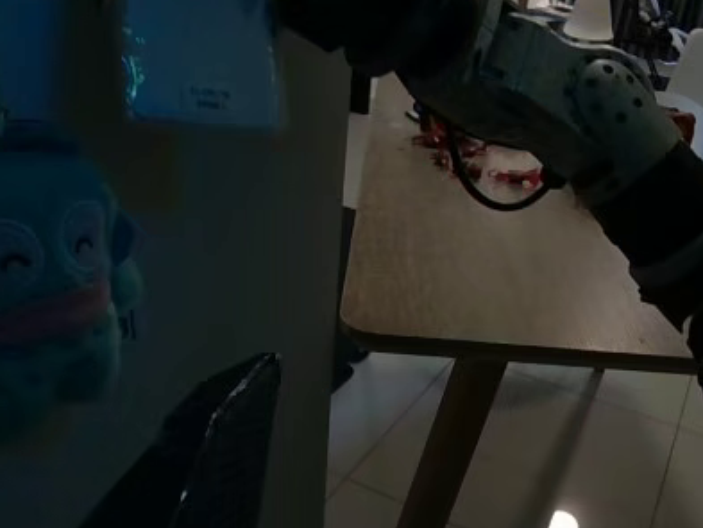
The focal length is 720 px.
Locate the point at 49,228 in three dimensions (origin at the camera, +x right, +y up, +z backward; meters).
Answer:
(-0.094, 0.011, -0.235)

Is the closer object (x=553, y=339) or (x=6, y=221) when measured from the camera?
(x=6, y=221)

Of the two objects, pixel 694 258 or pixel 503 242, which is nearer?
pixel 694 258

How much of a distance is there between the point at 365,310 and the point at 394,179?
31.5 cm

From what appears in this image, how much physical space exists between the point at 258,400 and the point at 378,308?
458 millimetres

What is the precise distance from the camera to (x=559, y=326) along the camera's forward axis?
55.5 centimetres

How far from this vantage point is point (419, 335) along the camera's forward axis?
0.528m

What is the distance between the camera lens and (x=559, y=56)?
1.102 feet

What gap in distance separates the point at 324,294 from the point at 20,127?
292mm

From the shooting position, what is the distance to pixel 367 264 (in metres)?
0.627

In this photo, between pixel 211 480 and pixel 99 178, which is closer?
pixel 211 480

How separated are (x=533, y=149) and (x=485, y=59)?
58mm

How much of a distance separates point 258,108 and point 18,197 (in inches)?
4.09

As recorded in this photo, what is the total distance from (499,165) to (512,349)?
1.360ft

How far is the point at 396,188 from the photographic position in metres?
0.811

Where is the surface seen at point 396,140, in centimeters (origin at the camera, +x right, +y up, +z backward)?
(6.3, 16.7, -97.2)

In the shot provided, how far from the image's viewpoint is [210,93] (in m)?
0.287

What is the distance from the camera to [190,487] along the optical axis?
7.5 cm

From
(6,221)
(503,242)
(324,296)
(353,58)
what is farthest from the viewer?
(503,242)

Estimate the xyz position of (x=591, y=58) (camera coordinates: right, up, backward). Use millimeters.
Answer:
(118, 101, -342)

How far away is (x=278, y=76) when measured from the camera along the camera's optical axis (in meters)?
0.307

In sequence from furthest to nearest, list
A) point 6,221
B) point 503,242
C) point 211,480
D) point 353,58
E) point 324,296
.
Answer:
point 503,242, point 324,296, point 353,58, point 6,221, point 211,480

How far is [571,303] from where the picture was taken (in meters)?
0.596
